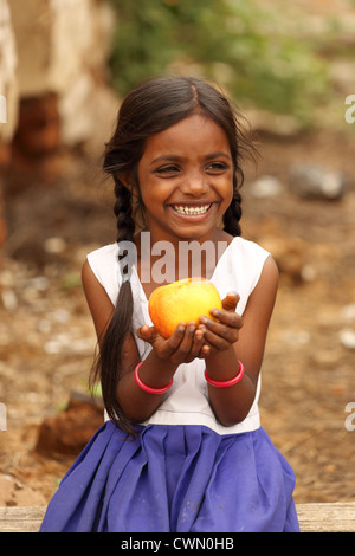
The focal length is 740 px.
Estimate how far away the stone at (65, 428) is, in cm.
304.3
